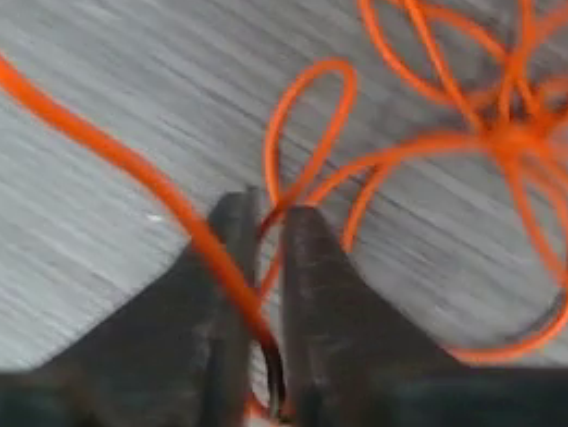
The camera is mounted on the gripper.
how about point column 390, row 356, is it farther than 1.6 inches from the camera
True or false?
True
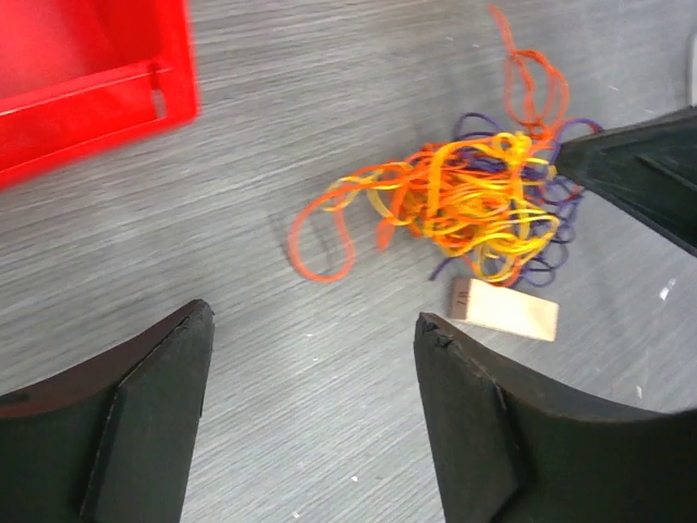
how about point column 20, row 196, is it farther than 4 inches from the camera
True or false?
True
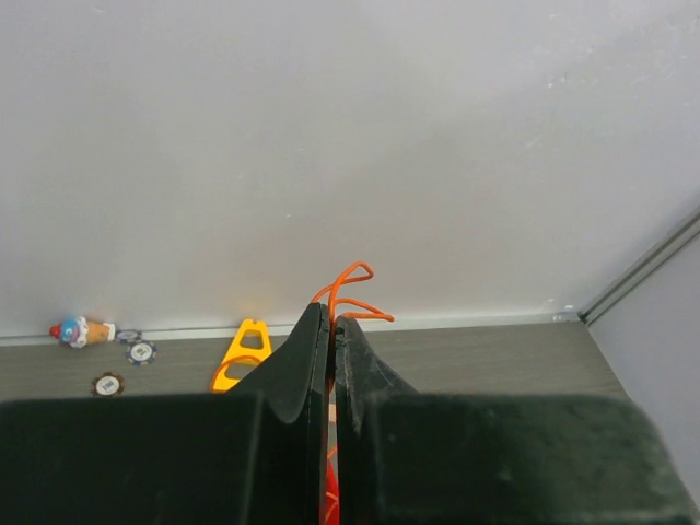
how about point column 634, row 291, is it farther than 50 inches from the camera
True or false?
False
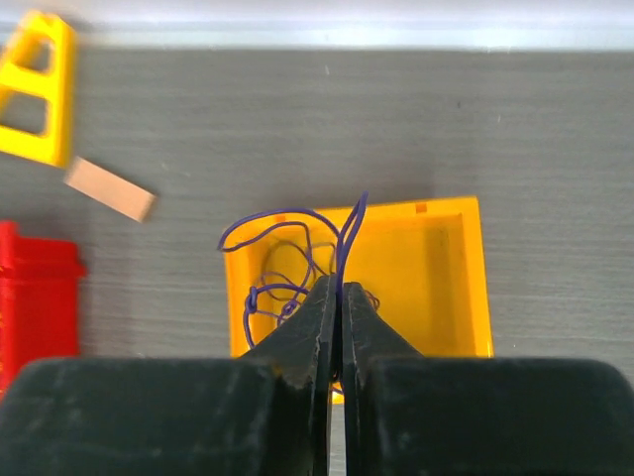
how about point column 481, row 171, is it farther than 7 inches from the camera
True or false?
True
